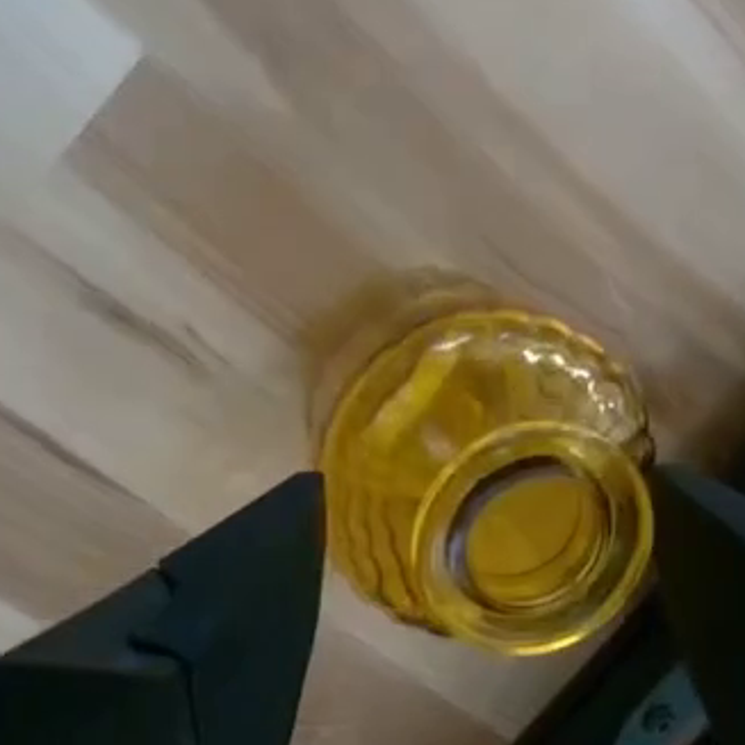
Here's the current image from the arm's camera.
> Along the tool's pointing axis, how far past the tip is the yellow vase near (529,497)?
0.3in
